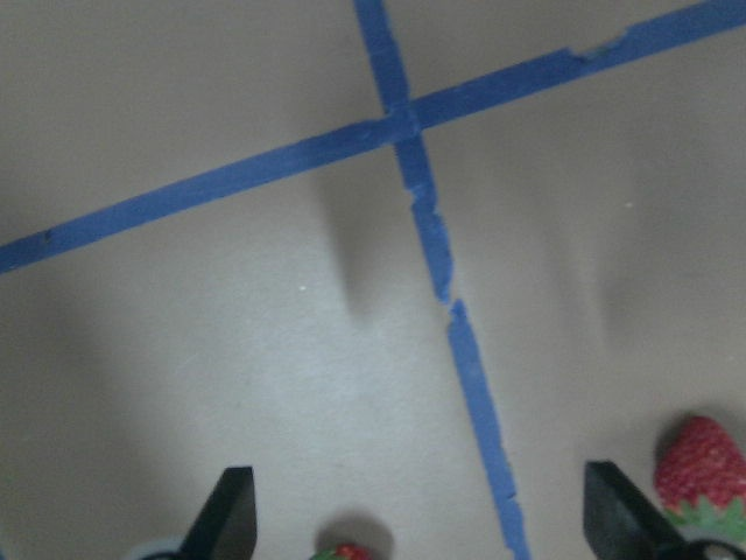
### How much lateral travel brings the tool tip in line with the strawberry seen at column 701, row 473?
Best guess: 4 inches right.

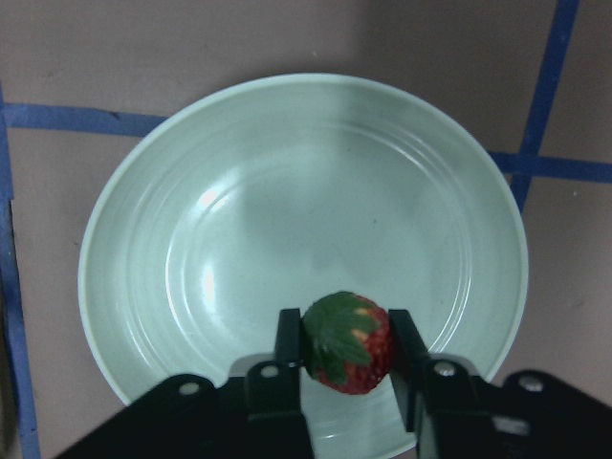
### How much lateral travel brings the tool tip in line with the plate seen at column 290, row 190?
Best guess: 1 inch left.

